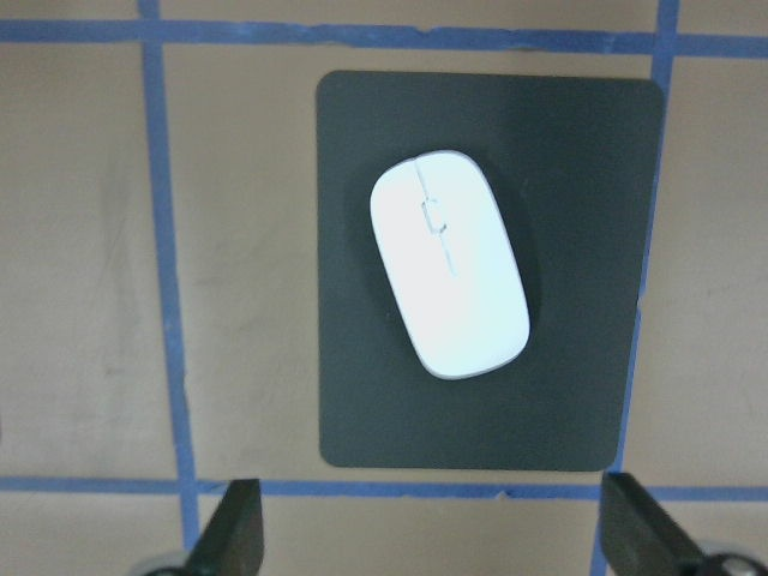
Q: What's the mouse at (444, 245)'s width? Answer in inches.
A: About 2 inches.
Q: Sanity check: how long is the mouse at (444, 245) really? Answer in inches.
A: About 4 inches.
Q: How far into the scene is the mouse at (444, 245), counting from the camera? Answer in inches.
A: About 10 inches.
